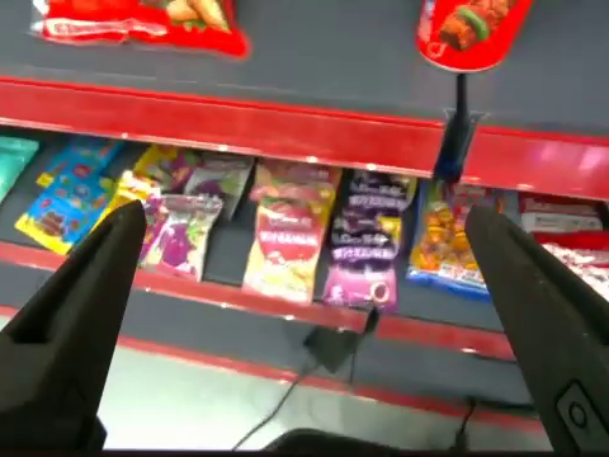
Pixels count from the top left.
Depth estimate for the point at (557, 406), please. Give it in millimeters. ~89 mm.
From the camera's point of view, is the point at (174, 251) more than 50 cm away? Yes.
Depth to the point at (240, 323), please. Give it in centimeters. ~99.9 cm.
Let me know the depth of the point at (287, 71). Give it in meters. ~0.297 m.
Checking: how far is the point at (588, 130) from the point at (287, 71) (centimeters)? ~19.6 cm.
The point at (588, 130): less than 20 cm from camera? No.
